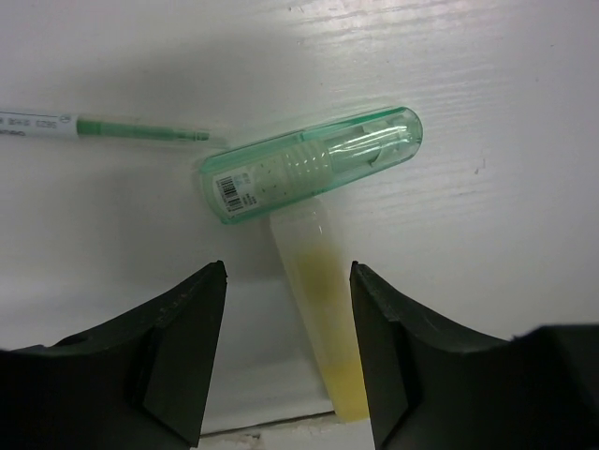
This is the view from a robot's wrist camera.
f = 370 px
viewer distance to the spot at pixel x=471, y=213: 15.9 cm
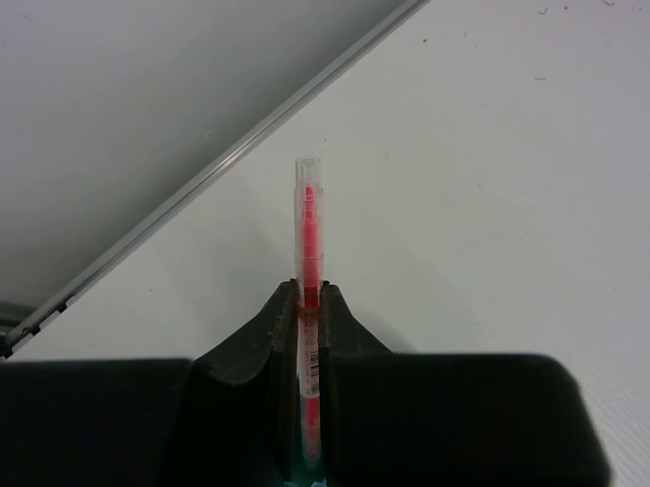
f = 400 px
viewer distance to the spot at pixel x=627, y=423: 24.4 cm
